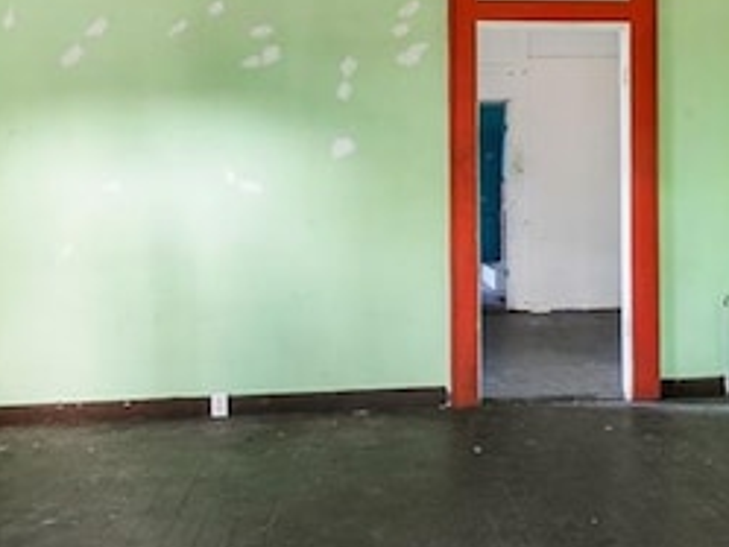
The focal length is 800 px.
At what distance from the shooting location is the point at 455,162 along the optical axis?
14.5 feet

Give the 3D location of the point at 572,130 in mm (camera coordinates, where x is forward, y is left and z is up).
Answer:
(7562, -2027, 1410)

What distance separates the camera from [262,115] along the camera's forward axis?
4335mm

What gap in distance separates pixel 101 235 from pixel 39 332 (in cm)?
61

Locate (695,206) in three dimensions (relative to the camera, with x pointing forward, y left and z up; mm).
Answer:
(4515, -1913, 401)

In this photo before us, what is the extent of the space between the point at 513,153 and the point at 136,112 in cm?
423

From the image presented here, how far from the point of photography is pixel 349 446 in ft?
13.3

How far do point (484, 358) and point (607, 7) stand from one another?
260 cm

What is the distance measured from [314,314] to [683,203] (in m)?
2.19

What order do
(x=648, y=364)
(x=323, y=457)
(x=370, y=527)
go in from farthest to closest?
(x=648, y=364)
(x=323, y=457)
(x=370, y=527)

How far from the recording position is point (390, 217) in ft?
14.6

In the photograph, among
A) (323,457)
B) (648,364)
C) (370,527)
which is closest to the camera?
(370,527)

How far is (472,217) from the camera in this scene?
4475mm

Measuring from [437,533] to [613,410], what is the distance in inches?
71.2

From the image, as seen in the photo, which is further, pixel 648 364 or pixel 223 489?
pixel 648 364

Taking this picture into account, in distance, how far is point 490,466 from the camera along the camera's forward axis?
3.72 m

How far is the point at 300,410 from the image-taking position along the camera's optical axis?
4575 mm

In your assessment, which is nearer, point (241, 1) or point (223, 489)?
point (223, 489)

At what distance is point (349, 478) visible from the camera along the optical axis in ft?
11.9

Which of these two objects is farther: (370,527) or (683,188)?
(683,188)

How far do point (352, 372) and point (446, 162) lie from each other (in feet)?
4.19

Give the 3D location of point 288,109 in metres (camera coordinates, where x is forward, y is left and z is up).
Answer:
(4.33, 0.41, 0.91)

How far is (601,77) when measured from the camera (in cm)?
752
